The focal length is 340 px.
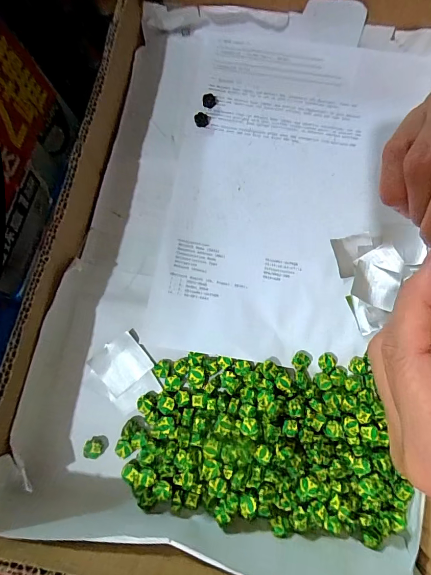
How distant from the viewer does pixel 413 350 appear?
4.77 inches

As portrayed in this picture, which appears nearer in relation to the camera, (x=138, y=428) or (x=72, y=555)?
(x=72, y=555)

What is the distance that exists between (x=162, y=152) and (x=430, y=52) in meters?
0.257

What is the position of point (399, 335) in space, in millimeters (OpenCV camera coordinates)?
(69, 18, 125)

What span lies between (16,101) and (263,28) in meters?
0.291

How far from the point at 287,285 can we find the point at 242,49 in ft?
0.755

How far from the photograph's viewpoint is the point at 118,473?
24.7cm

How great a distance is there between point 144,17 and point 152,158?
12.2 centimetres

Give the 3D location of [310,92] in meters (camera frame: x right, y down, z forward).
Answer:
(0.087, -0.179, 0.307)

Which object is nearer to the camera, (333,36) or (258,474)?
(258,474)

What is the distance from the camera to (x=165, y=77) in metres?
0.314

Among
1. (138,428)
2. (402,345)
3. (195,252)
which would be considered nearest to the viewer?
(402,345)

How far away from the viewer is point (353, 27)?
0.972 ft

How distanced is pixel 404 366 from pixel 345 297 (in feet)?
0.497

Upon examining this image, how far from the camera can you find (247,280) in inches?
10.81

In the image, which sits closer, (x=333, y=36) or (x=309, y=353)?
(x=309, y=353)

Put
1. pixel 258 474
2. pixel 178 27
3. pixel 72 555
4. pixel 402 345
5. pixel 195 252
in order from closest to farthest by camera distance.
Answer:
1. pixel 402 345
2. pixel 72 555
3. pixel 258 474
4. pixel 195 252
5. pixel 178 27

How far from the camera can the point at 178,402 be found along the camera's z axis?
247 mm

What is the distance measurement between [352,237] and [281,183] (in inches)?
2.97

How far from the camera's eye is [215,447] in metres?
0.230

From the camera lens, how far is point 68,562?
0.189 metres

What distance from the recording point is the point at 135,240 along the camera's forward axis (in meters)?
0.287

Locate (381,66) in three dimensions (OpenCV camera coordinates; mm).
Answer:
(156, -207, 309)
